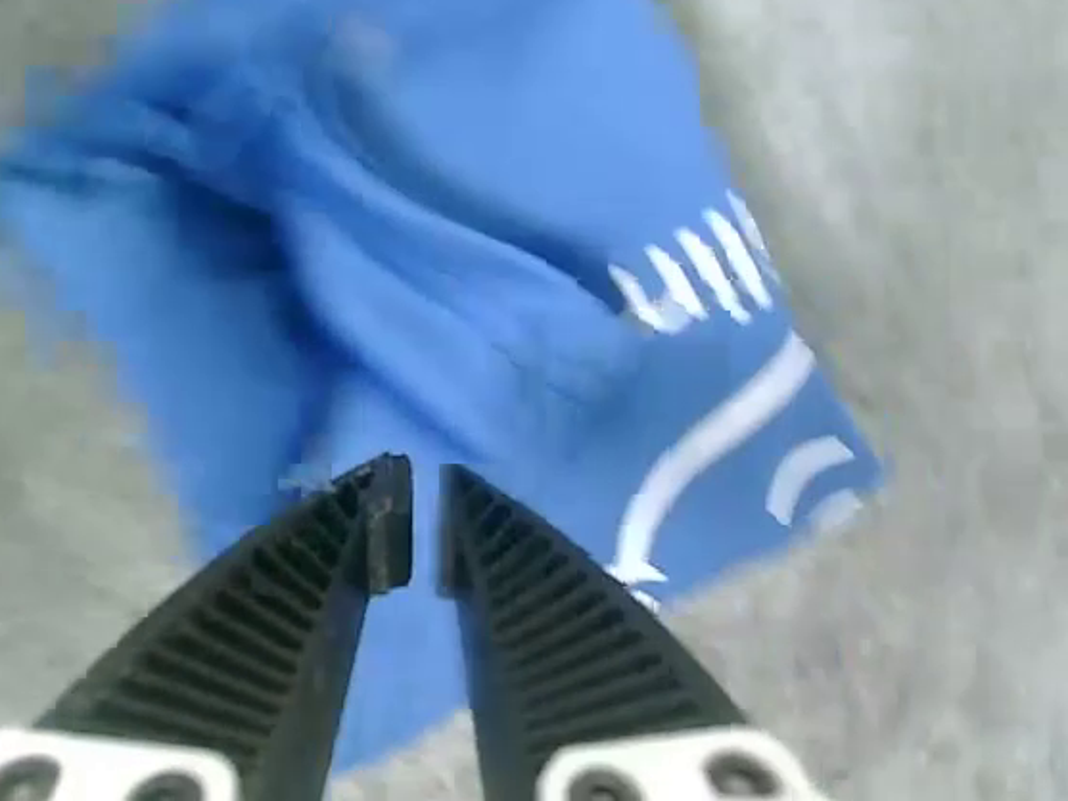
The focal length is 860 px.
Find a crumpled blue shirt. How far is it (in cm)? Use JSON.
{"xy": [417, 225], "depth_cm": 18.9}
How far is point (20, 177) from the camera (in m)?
0.184
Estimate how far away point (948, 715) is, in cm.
24.2
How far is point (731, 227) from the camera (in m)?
0.195
